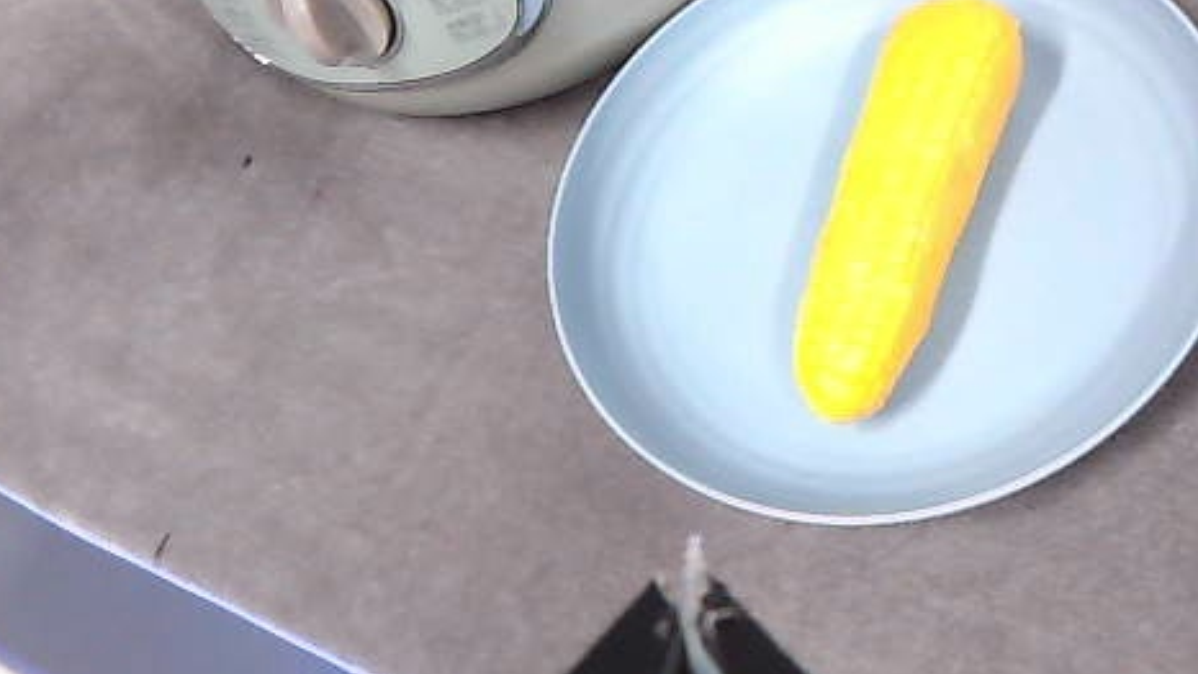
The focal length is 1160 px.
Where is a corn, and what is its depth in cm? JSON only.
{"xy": [949, 65], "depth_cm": 32.6}
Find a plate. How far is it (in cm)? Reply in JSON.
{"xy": [1096, 250], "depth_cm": 32.8}
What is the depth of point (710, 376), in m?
0.350
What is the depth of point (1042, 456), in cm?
29.7
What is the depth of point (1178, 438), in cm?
30.4
